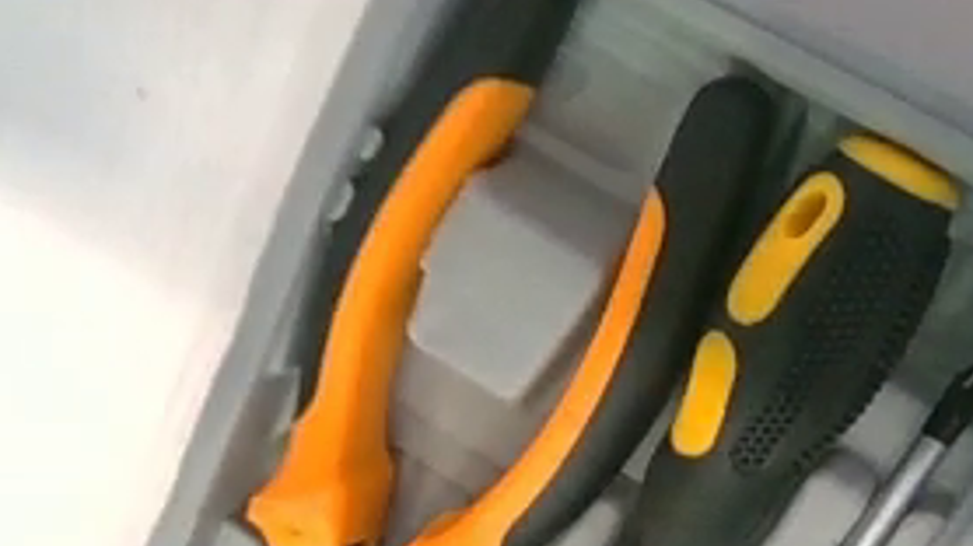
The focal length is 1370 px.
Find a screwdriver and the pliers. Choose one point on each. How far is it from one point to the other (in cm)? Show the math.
Screwdriver: at (824, 302), depth ≈ 18.5 cm
Pliers: at (467, 96), depth ≈ 20.4 cm
Gap across the image ≈ 5.8 cm
Depth gap = 20.4 - 18.5 = 1.9 cm
Total distance = √(gap across the image² + depth gap²) = √(5.8² + 1.9²) = 6.1 cm
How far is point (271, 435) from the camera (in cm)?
23.8
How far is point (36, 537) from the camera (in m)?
0.29
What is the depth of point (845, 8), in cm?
19.7
